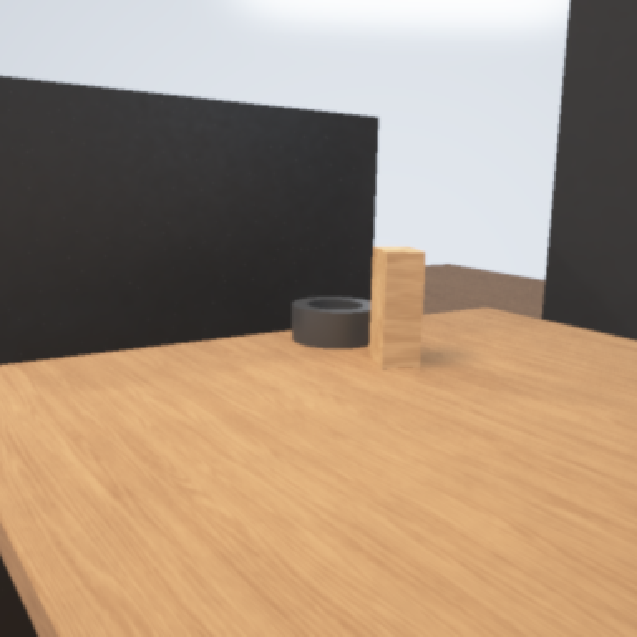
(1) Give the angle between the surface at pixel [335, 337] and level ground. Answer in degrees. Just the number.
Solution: 90
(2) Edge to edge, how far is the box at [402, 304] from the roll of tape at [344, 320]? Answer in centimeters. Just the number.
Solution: 3.8
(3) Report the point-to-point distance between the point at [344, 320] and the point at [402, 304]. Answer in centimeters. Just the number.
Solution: 11.4
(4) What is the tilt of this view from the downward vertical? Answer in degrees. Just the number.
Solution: 78
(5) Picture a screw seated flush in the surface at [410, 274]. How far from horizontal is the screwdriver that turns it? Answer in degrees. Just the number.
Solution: 0
